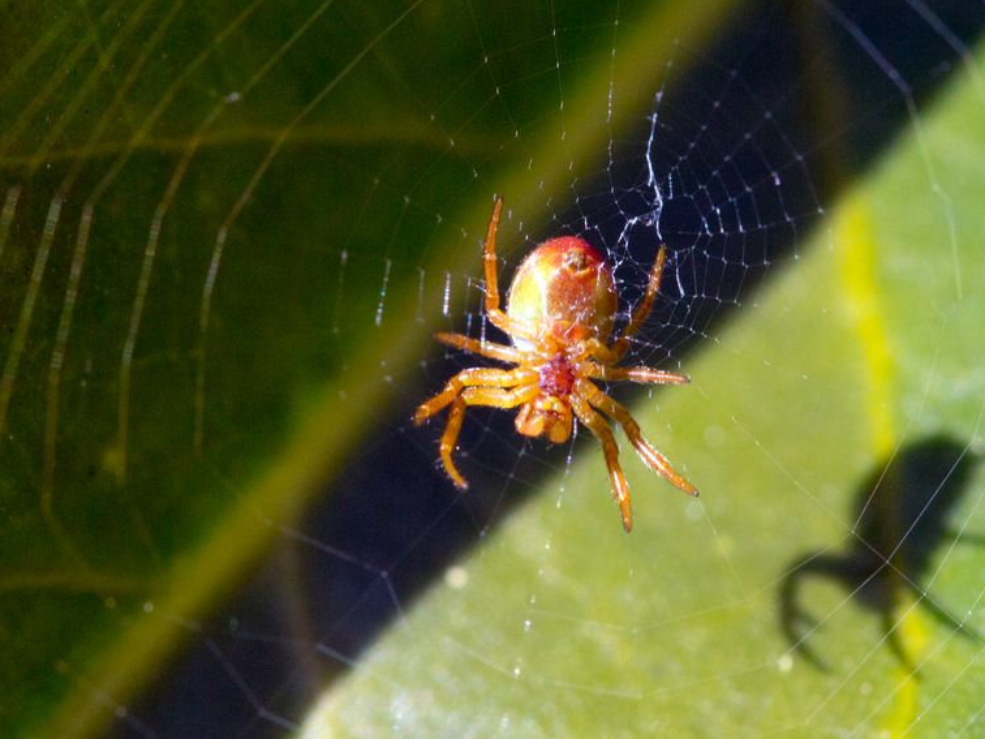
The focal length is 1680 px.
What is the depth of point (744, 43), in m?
0.04
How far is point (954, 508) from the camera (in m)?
0.04
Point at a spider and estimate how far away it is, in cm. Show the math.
Pixel: (556, 357)
Opposite edges: (499, 196), (624, 529)
Size in pixels = sqrt((624 - 499)^2 + (529 - 196)^2) = 356 px
Actual size ≈ 1.1 cm
Depth = focal length * actual size / size in pixels = 1680 * 1.1 / 356 = 5.2 cm
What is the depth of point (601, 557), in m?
0.04
